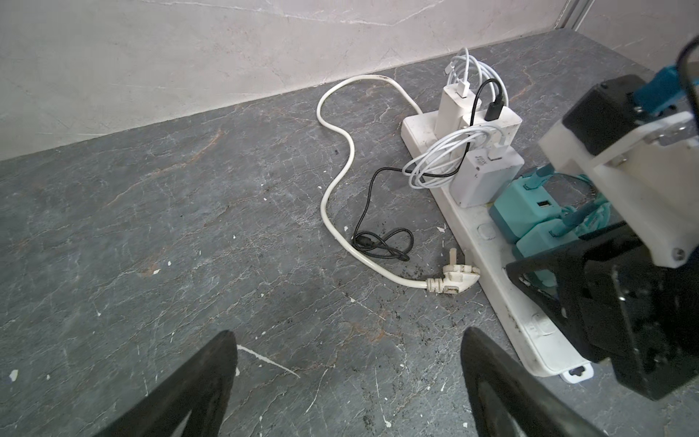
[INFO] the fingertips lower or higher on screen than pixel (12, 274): Lower
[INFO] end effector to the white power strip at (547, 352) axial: 6 centimeters
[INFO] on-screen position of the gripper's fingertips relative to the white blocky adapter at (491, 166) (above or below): Below
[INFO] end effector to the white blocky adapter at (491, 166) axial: 16 centimeters
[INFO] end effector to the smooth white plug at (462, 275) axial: 12 centimeters
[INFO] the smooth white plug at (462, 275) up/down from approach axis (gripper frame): 7 centimeters down
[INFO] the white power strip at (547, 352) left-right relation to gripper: Right
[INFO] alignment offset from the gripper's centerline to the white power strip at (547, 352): 16 centimeters to the right; 10 centimeters down
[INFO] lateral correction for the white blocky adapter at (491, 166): Right
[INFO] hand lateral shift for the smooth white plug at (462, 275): 11 centimeters to the right
